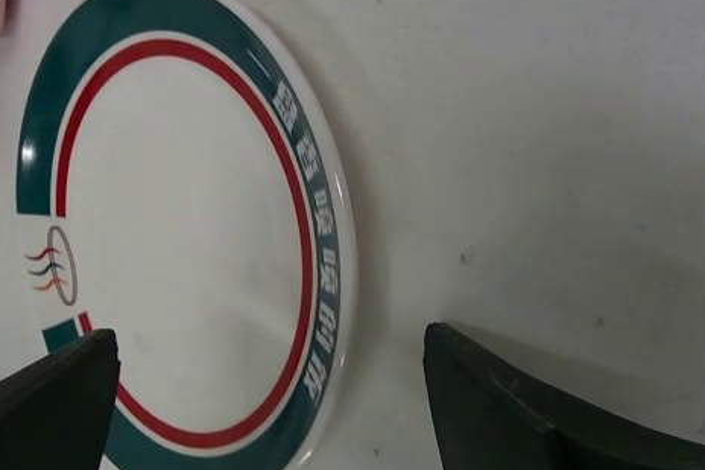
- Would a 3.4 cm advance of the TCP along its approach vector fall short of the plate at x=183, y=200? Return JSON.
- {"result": true}
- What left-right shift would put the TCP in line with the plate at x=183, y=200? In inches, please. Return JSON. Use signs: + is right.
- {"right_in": -1.2}
